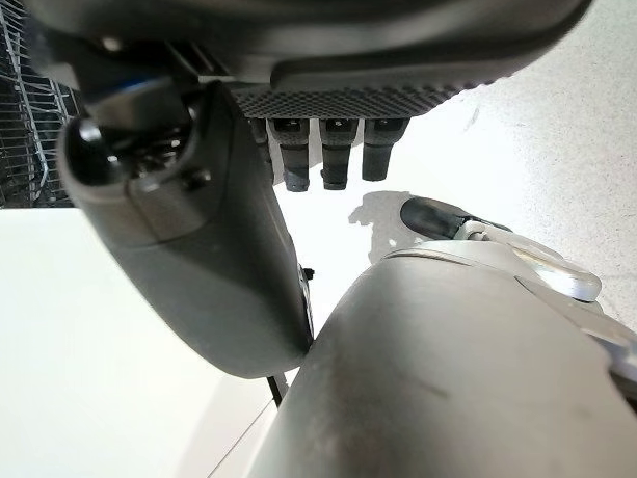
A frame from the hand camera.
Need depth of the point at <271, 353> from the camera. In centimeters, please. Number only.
8.2
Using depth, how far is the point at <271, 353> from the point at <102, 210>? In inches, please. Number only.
2.1
